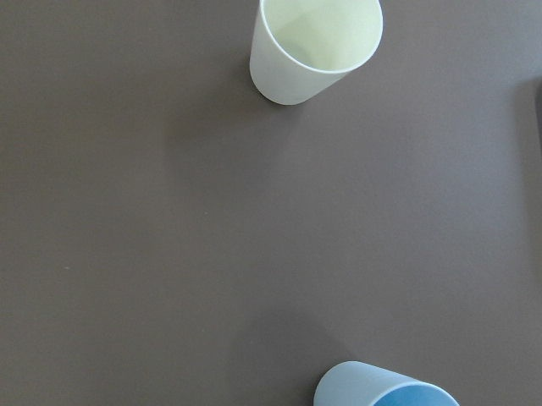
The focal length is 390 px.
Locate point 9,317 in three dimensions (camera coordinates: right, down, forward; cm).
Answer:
(-16.4, 7.0, 24.5)

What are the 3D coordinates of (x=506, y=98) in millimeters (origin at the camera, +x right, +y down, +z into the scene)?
(217, -99, 363)

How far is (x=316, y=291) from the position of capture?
297mm

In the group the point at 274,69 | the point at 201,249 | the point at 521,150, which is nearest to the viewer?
the point at 274,69

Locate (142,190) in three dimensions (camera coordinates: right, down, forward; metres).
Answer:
(-0.089, -0.010, 0.274)

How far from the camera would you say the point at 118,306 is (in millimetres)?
262

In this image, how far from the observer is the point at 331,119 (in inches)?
12.43

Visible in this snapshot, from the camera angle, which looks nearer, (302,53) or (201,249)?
(201,249)

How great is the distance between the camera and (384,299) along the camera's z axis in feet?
1.016

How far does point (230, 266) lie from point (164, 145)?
0.099 metres

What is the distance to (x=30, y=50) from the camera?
10.47 inches

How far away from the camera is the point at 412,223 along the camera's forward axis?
0.323 meters

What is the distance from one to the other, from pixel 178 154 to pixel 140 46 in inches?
3.29

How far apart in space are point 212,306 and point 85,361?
0.285 ft

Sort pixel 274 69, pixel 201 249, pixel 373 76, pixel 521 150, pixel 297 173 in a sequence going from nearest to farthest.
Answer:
pixel 274 69, pixel 201 249, pixel 297 173, pixel 373 76, pixel 521 150

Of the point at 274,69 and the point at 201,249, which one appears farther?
the point at 201,249

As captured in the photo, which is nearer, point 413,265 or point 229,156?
point 229,156

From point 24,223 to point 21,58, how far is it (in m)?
0.112

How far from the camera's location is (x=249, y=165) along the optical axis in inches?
11.60

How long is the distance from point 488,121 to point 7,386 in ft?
1.376

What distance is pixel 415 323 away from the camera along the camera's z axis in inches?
12.36

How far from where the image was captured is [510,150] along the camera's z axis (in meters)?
0.357

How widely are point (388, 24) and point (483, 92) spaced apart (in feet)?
0.352
